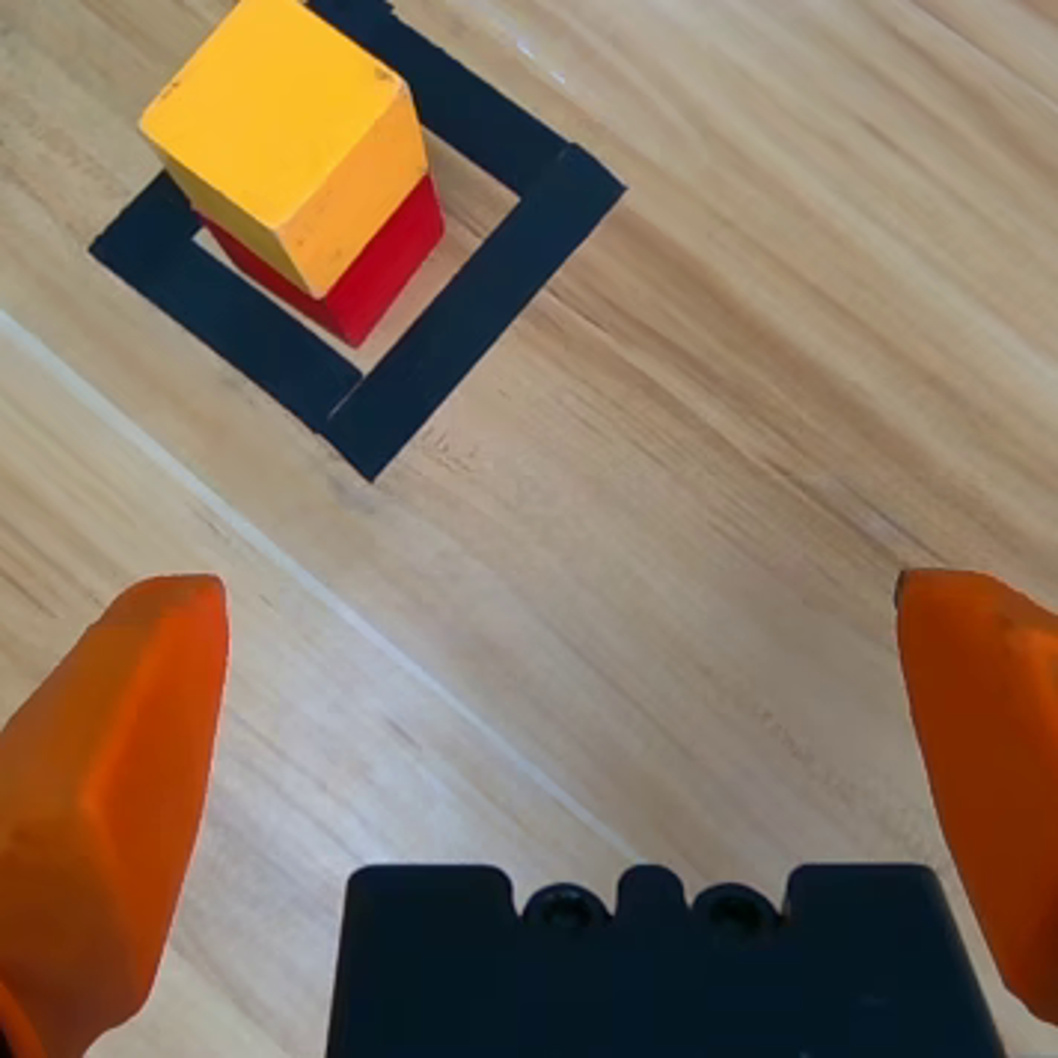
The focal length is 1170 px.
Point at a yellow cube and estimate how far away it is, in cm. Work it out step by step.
Position in the image: (283, 129)
Opposite edges: (193, 57), (386, 216)
Size in the image = sqrt((386 - 193)**2 + (216 - 57)**2) = 250 px
Physical size ~ 5.0 cm
Depth = focal length * physical size / size in the image = 1170 * 5.0 / 250 = 23.4 cm
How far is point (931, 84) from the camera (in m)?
0.304
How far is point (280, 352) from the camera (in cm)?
30.4
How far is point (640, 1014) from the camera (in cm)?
7.2
